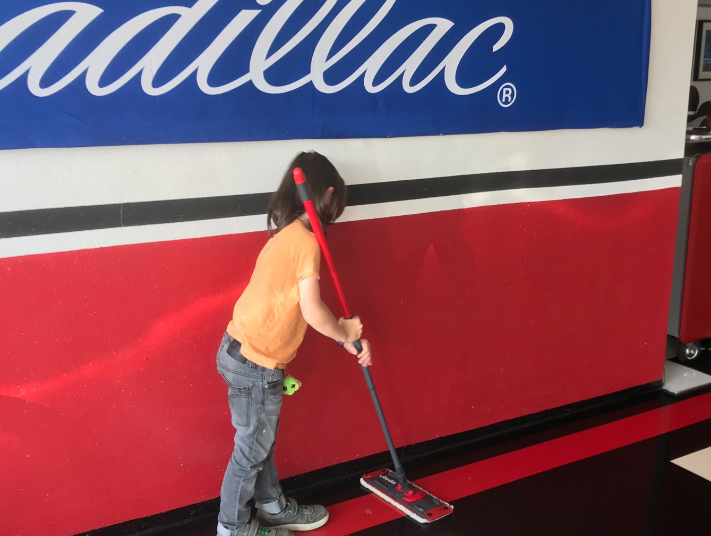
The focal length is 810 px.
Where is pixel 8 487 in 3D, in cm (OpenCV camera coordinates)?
(-96, 61, 228)

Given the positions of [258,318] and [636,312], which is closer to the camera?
[258,318]

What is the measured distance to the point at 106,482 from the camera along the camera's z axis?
242 centimetres

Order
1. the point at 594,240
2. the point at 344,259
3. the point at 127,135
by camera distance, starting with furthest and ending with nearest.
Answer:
1. the point at 594,240
2. the point at 344,259
3. the point at 127,135

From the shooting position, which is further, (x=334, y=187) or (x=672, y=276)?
(x=672, y=276)

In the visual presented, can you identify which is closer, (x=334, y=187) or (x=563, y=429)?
(x=334, y=187)

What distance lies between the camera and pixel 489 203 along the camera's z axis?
2936 mm

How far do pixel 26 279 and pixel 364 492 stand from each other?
4.30ft

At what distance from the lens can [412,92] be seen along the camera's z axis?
2.63 metres

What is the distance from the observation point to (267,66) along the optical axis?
2348 millimetres

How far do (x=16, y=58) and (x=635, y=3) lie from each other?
225cm

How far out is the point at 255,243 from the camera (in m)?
2.47

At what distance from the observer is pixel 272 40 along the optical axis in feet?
7.68

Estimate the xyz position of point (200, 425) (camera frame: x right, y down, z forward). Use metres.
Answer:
(-0.48, 0.48, 2.52)

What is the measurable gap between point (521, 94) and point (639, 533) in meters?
1.51

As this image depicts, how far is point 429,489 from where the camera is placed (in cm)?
280

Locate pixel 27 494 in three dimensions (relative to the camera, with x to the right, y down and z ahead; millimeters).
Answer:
(-922, 634, 2305)

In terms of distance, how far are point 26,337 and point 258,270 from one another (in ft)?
2.13

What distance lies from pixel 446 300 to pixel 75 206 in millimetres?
1344

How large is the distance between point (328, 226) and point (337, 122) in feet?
1.07

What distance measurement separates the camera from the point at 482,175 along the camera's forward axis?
2.88 meters

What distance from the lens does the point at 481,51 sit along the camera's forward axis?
2727mm

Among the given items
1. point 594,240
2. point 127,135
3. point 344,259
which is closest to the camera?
point 127,135
